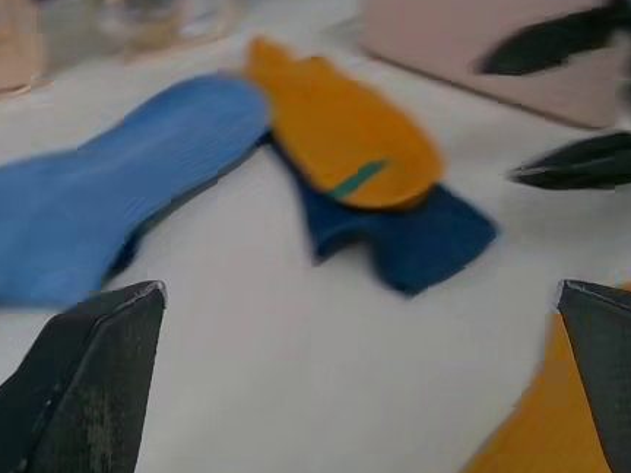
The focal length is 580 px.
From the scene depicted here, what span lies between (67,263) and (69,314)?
0.18m

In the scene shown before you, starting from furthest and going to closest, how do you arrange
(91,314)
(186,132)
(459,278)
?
(186,132) → (459,278) → (91,314)

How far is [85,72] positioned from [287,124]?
0.565ft

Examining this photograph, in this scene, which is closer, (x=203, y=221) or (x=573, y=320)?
(x=573, y=320)

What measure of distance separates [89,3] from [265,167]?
0.698ft

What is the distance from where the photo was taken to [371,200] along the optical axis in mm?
292

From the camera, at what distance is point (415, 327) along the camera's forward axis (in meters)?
0.23

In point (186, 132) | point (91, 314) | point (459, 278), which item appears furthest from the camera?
point (186, 132)

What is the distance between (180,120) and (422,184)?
145 millimetres

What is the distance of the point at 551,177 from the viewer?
27.0 centimetres

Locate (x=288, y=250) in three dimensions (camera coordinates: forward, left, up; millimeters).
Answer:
(270, 13, -6)

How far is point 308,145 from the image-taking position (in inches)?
13.18

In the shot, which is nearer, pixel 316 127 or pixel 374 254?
pixel 374 254

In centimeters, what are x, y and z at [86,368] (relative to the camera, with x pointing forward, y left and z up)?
(6.8, 2.7, -1.6)

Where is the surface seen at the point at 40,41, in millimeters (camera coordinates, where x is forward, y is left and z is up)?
(382, 184, 130)

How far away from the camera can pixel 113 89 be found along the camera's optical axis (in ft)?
1.31

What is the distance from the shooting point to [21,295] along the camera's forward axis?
0.23 m

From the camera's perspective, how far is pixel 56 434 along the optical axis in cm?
6.0

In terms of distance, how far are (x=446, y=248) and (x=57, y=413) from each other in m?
0.23

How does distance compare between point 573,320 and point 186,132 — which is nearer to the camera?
point 573,320

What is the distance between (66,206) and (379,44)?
0.967 ft

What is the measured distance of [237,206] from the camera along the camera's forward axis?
29.8 cm

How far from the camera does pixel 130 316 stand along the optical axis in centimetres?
8.2
